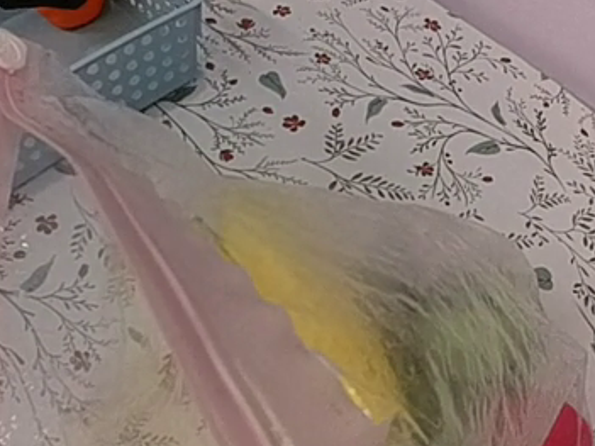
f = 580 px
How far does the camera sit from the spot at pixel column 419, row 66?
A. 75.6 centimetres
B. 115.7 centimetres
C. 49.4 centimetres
C
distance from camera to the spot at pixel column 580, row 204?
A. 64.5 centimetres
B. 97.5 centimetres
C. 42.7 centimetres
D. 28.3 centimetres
C
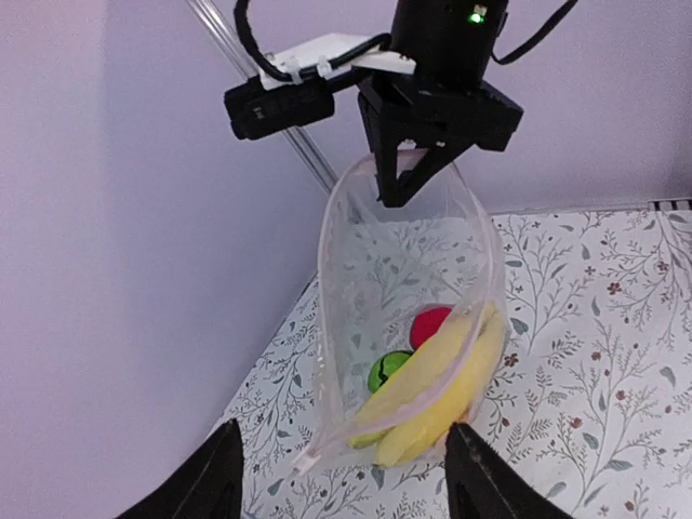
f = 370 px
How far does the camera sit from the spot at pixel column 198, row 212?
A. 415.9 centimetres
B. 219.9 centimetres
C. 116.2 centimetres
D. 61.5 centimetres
D
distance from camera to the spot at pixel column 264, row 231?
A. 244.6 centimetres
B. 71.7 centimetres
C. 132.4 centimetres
B
